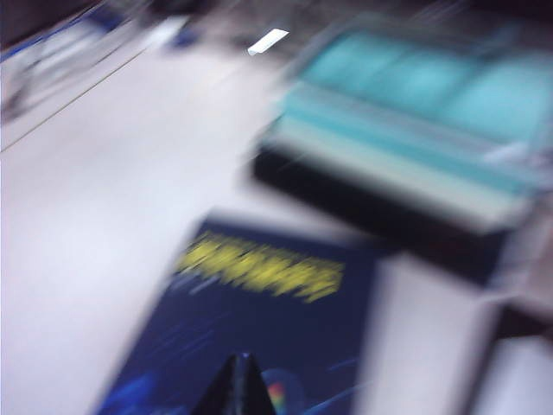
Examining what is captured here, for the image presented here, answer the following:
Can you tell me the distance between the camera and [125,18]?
67.3cm

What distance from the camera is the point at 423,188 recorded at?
365 millimetres

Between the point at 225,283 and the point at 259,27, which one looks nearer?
the point at 225,283

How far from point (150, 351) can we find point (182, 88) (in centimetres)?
38.8

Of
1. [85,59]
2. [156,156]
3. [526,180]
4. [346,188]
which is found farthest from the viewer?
[85,59]

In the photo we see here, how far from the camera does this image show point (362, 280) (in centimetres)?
35.5

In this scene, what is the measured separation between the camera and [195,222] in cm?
42.8

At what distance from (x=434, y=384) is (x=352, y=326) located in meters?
0.078

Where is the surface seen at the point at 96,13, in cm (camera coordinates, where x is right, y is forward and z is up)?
(-32.2, 68.6, 33.5)

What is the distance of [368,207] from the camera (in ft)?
1.275

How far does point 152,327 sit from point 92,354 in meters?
0.059

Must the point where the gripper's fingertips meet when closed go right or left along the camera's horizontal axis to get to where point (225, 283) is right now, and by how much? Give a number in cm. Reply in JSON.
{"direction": "left", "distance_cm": 4.2}

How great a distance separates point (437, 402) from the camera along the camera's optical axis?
311 millimetres

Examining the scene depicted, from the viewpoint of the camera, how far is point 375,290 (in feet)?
1.154

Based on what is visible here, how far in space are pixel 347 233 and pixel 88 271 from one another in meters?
0.267

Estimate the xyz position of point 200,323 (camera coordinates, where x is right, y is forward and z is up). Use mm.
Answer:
(-70, 341, -102)

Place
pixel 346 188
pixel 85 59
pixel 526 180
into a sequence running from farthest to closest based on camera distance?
pixel 85 59
pixel 346 188
pixel 526 180

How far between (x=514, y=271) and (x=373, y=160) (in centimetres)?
16.0

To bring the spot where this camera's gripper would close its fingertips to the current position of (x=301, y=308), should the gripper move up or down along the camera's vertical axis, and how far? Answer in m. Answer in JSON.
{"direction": "down", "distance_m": 0.052}

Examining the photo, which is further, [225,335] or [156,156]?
[156,156]

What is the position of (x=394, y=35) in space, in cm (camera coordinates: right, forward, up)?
(12.6, 44.0, 19.0)

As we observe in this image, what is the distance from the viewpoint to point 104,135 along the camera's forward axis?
0.527 metres

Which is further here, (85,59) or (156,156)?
(85,59)

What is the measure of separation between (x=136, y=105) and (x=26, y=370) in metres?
0.361

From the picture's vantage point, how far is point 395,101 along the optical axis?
1.240 feet

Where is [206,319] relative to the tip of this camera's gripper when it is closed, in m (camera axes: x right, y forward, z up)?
(-0.056, 0.247, -0.061)

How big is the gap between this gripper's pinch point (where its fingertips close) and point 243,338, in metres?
0.247
